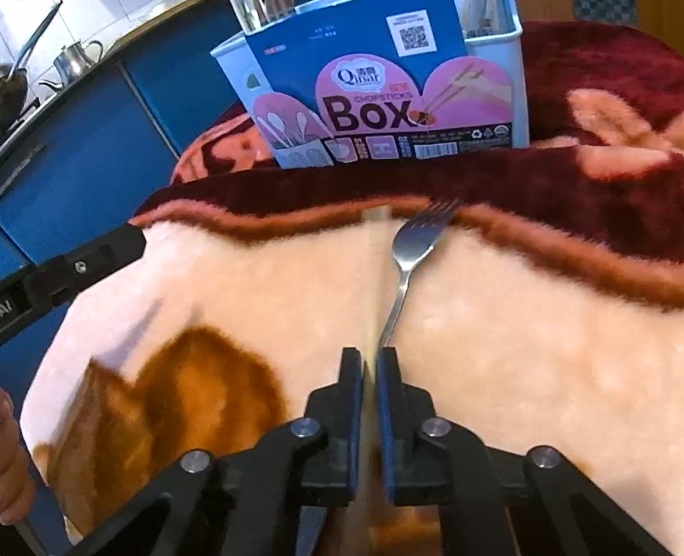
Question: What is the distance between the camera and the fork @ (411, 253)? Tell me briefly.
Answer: Its depth is about 0.150 metres.

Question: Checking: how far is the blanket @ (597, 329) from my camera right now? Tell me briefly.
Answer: 0.104 metres, roughly.

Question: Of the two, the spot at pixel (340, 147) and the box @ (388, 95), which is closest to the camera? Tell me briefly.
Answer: The closer one is the box @ (388, 95).

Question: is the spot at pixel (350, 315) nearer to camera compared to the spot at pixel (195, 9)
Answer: yes

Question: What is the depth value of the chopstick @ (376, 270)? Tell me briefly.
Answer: Looks like 0.160 metres.

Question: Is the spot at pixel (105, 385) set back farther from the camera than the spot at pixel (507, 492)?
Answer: yes

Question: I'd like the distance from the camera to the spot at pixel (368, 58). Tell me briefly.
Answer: Its depth is about 0.160 metres.

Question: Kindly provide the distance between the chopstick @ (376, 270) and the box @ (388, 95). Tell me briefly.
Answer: Somewhere around 0.099 metres.

